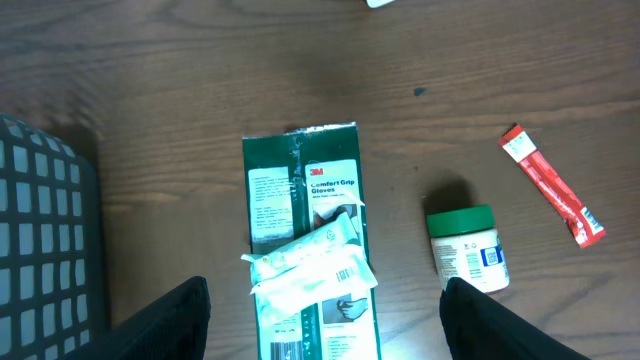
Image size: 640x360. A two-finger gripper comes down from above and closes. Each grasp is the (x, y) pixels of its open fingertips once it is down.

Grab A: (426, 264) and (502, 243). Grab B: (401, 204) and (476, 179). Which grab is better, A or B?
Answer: A

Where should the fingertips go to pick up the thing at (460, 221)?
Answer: [[426, 264], [502, 234]]

